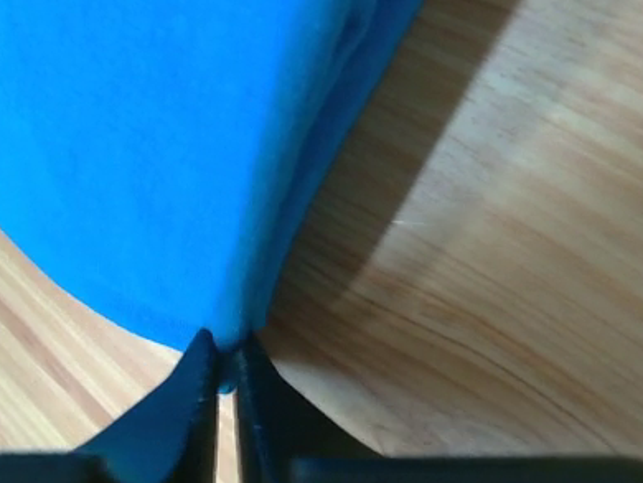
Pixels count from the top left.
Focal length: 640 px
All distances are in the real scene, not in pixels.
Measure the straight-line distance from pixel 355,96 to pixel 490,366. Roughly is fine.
51 mm
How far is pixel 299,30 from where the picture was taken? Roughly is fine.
98 mm
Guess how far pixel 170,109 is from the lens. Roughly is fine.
122 mm
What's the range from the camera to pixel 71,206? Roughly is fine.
158 mm
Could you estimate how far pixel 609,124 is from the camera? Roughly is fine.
88 mm
